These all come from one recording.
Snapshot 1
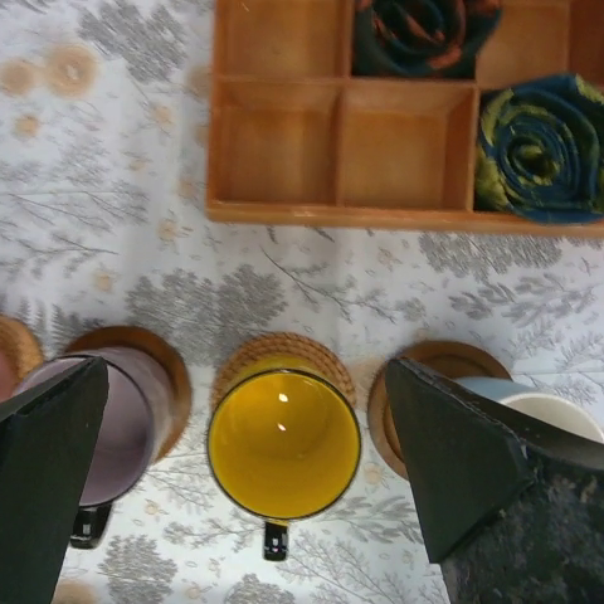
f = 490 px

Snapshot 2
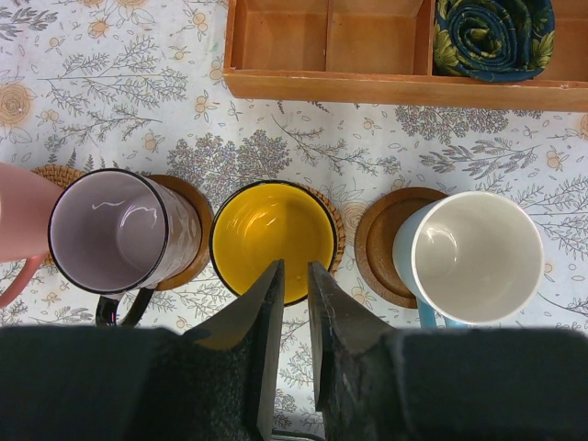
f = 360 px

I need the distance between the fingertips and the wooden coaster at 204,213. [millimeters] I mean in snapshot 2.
206 mm
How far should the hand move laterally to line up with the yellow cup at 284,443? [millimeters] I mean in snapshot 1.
right 27 mm
